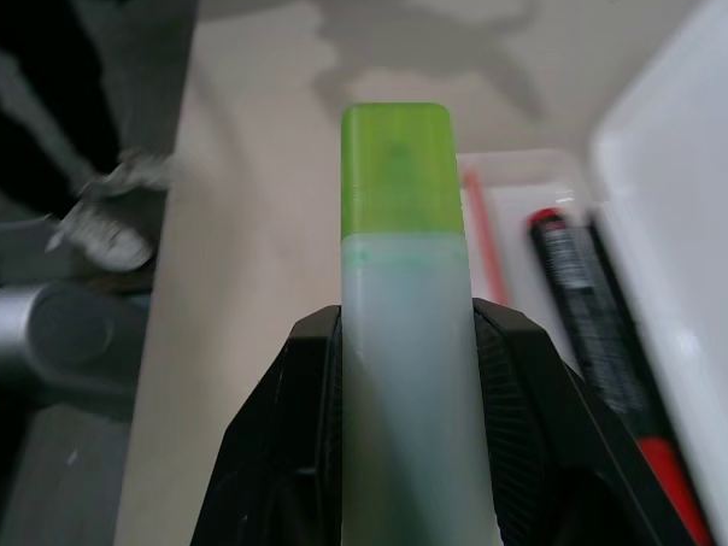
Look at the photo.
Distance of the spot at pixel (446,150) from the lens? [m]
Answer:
0.10 metres
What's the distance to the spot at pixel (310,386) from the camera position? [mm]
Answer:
67 millimetres
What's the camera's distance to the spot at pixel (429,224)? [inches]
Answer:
4 inches
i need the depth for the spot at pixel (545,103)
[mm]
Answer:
233 millimetres
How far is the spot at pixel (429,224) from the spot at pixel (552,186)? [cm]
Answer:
13 centimetres
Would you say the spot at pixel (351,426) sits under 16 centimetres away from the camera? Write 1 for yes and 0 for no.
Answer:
1
